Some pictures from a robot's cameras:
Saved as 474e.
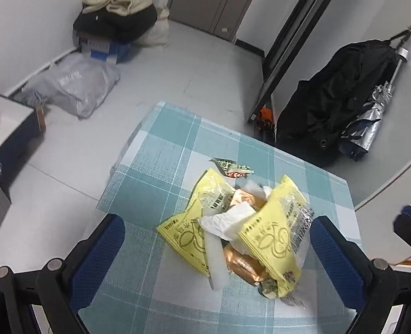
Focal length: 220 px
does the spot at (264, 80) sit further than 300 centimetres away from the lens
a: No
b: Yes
a
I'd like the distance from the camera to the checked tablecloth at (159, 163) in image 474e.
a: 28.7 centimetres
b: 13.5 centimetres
a
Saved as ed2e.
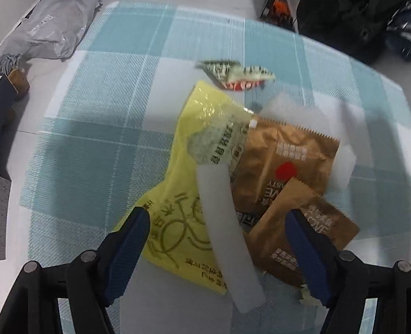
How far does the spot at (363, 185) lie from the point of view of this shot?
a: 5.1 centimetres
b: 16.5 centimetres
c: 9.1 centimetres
b
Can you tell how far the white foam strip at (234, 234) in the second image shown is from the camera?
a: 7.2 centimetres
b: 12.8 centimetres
b
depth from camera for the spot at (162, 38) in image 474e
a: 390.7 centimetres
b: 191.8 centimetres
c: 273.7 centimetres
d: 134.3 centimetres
d
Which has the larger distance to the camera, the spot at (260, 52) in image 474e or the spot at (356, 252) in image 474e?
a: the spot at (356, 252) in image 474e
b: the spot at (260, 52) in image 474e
b
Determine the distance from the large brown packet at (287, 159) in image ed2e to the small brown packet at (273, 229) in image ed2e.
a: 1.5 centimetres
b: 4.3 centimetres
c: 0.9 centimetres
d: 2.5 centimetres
b
